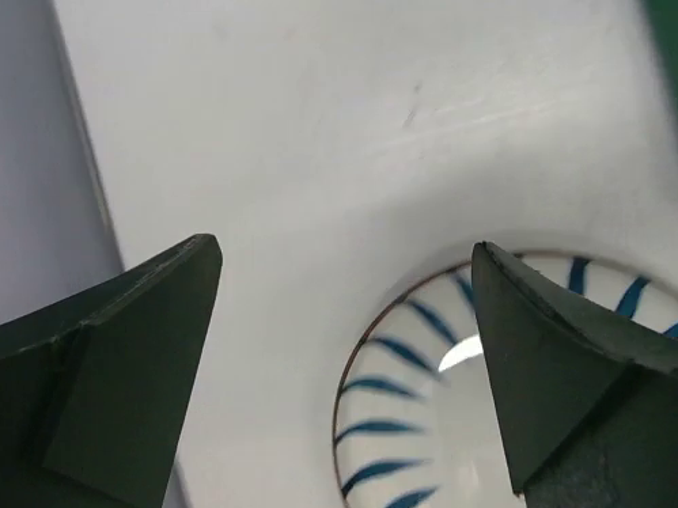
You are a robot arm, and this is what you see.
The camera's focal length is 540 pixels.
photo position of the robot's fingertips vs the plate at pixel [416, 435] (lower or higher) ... higher
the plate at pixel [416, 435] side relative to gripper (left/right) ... right
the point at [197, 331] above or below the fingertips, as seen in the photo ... below
